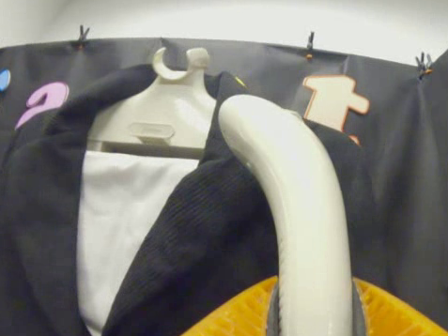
<question>How much further from the camera does the white shirt near <119, 229> appear to be than the steamer near <301, 229>?</question>
<answer>Approx. 5.0 inches</answer>
<question>How far does the jacket near <181, 238> lie from the point of view of this shot?</question>
<answer>Approx. 7.7 inches</answer>
<question>How far from the steamer near <301, 229> is the white shirt near <119, 229>?</question>
<answer>Approx. 6.9 inches</answer>
<question>Need to know the nearer one: the point at <372, 136> or the point at <447, 222>.</question>
<answer>The point at <447, 222></answer>
<question>In terms of distance from the camera, by what margin does the point at <431, 281> exceed the point at <258, 201>?</question>
<answer>Approx. 13.1 inches</answer>
<question>How far is the jacket near <181, 238> from the point at <372, 136>?</question>
<answer>Approx. 27.4 inches</answer>
<question>For the point at <357, 91> and the point at <399, 224>, which is farther from the camera?</question>
<answer>The point at <357, 91></answer>
<question>How far away from the viewer does the point at <435, 86> sit?</question>
<answer>Approx. 26.5 inches</answer>
